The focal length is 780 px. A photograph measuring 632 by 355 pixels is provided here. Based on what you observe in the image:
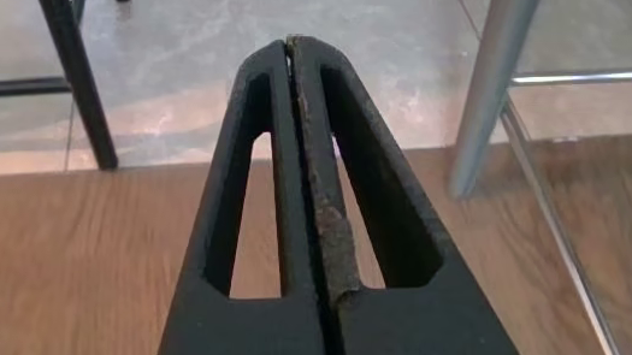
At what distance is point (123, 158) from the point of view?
3.288 feet

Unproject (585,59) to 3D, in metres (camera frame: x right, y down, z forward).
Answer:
(0.397, -0.178, 1.188)

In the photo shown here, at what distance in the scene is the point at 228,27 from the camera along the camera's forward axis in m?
1.20

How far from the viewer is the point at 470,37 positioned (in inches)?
47.67

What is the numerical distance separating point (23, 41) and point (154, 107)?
26.3 centimetres

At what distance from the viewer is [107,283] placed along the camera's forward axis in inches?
34.76

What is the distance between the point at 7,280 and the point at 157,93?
344 millimetres

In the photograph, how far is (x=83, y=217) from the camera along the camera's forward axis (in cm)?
93.7

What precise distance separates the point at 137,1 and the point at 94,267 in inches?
20.29

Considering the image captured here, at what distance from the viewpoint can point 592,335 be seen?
0.89 metres

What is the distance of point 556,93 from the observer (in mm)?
1134

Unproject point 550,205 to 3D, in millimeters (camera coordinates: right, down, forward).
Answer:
(249, 27, 875)

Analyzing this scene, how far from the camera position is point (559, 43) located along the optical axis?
120.9cm

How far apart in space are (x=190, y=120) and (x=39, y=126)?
0.679ft

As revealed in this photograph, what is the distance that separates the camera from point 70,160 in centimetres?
99.2

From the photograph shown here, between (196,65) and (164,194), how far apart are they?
248mm

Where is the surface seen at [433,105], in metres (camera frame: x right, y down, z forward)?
(0.163, -0.103, 1.106)
